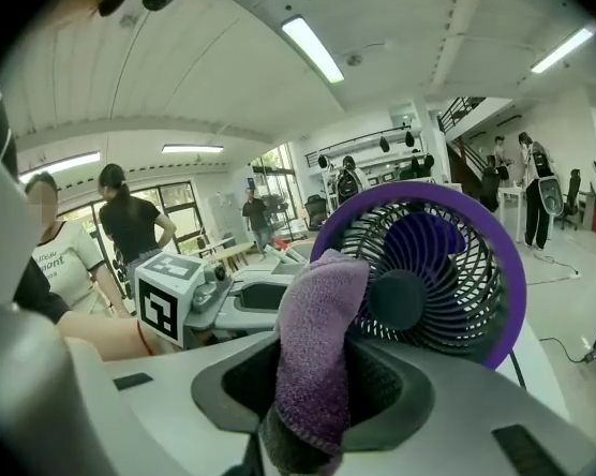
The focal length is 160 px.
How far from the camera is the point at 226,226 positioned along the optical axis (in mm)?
4514

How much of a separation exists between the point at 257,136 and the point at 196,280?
4.25 meters

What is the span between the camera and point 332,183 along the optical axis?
3099 millimetres

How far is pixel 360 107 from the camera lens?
2717 millimetres

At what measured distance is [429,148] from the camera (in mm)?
2132

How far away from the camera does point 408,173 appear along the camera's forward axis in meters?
2.29

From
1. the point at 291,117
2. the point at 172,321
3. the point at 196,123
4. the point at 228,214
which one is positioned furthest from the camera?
the point at 228,214

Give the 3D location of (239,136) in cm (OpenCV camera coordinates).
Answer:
(-126.1, -215.7, 311.4)

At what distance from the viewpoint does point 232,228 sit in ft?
15.28

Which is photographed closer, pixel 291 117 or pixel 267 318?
pixel 267 318

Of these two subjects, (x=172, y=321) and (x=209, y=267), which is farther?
(x=209, y=267)

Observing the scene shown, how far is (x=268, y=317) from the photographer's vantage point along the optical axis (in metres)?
0.15

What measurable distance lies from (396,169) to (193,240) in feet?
16.95

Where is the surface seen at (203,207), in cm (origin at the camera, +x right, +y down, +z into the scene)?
(-268.0, -88.7, 427.3)

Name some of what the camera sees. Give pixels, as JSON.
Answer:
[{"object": "fan", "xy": [438, 286]}, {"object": "cloth", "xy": [316, 331]}]

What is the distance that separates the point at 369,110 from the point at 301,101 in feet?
4.58

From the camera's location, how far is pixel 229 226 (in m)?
4.61

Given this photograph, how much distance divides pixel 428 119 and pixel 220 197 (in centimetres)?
522.7
